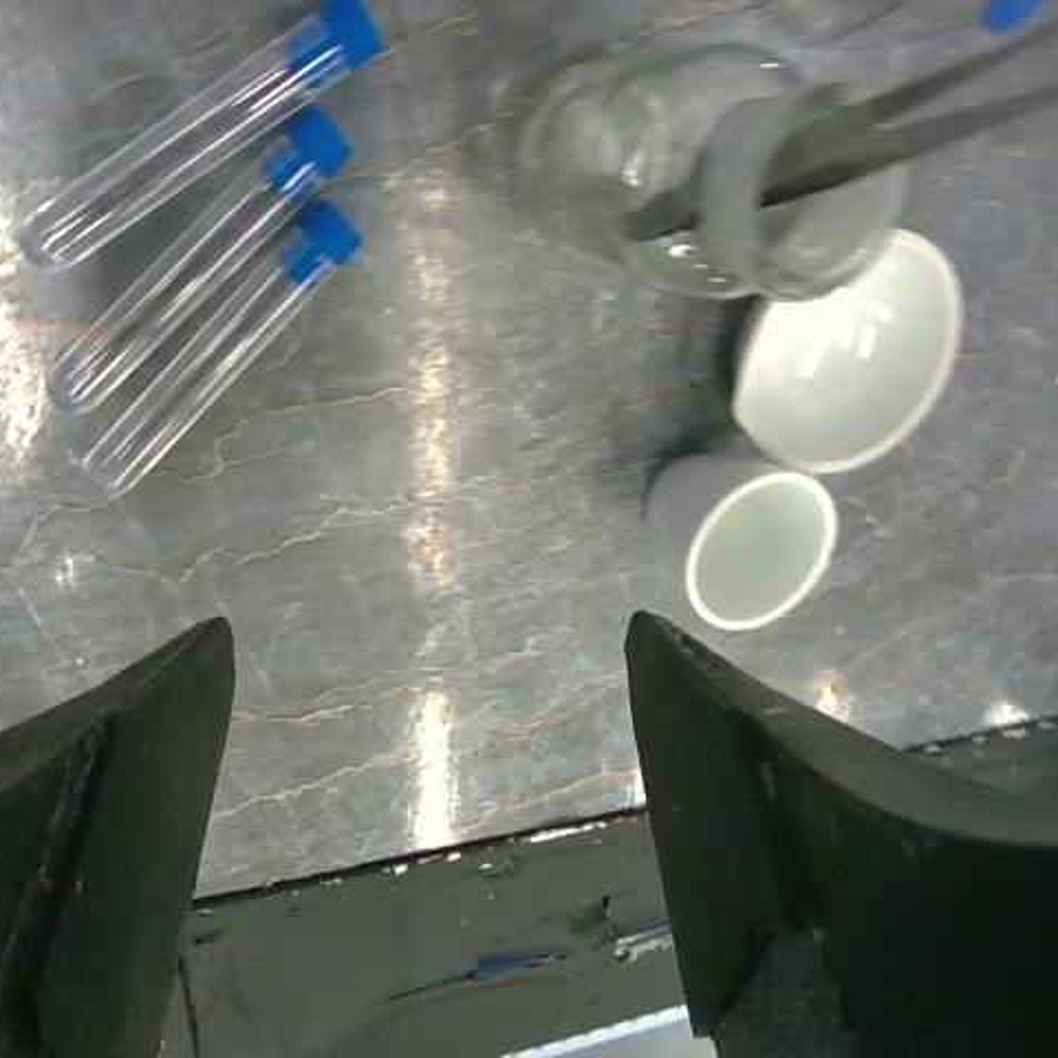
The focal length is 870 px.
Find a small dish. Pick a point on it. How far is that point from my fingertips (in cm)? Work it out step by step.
Where the fingertips would meet: at (427, 640), depth ≈ 14.9 cm
Small dish: at (845, 373), depth ≈ 23.5 cm
Ahead = object depth − fingertip depth = 23.5 − 14.9 = 8.6 cm
Right of the fingertips ≈ 11.3 cm
Down from the fingertips ≈ -6.2 cm
Distance = √(ahead² + right² + down²) = √(8.6² + 11.3² + (-6.2)²) = 15.5 cm
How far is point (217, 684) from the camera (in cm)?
14.0
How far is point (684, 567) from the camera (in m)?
0.220
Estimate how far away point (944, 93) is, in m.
0.225
